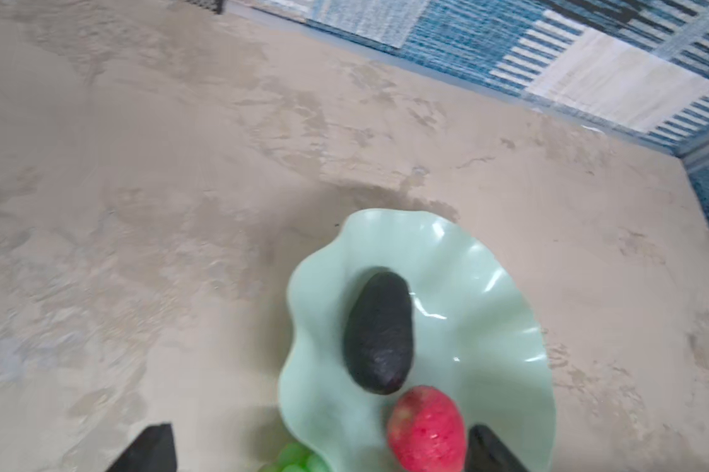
Which horizontal direction should the fruit bowl at <480, 346> be moved so that it is in the centre of the image, not off to one side?
1: left
2: right

1

Which way, up or down in the image, would the dark avocado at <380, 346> have to slide to end up at the red apple?
1: down
2: up

1

In image coordinates, must the fruit bowl at <480, 346> move up or down to reach the red apple?
1: up
2: down

2

Along the horizontal axis, is the gripper to the left of the dark avocado?
1: No
2: Yes

2

Which horizontal direction in the frame should the gripper slide to line up with the red apple?
1: right
2: left

1

